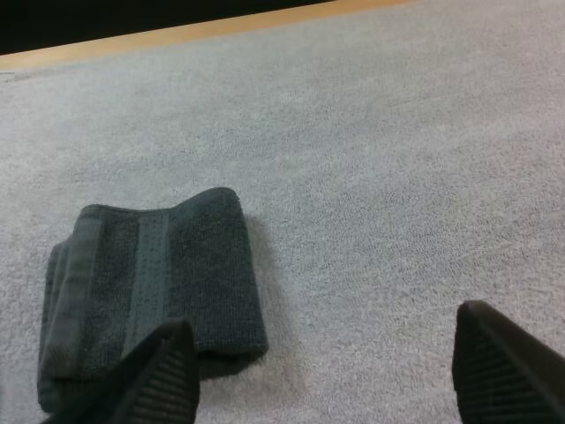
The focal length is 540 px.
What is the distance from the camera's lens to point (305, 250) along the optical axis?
1.185ft

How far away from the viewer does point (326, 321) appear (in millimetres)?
322

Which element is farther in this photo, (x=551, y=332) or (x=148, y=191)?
(x=148, y=191)

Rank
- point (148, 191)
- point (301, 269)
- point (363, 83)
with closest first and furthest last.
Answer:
point (301, 269) < point (148, 191) < point (363, 83)

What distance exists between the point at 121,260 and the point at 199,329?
7.6 cm

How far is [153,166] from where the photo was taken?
431 millimetres

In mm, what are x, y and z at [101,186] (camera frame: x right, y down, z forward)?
(-150, -27, 418)

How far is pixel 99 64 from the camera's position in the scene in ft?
1.788

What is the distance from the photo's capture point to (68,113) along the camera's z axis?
0.489m

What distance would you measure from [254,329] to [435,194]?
0.173 m

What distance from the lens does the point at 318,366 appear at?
0.993 ft

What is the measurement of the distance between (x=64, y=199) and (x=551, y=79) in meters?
0.422

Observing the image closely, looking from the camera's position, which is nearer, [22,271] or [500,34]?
[22,271]

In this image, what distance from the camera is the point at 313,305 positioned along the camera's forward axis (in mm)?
330

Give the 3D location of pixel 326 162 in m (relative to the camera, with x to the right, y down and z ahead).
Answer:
(0.025, -0.046, 0.421)

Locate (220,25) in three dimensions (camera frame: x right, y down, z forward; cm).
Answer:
(-8.1, -21.3, 58.7)

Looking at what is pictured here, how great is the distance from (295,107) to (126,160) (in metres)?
0.151

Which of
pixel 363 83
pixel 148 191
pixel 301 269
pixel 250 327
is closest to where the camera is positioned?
pixel 250 327

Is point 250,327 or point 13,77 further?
point 13,77

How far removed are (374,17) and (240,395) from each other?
43.7cm

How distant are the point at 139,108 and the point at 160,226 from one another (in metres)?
0.189

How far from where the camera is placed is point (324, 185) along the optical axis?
40.4cm

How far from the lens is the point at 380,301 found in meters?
0.329
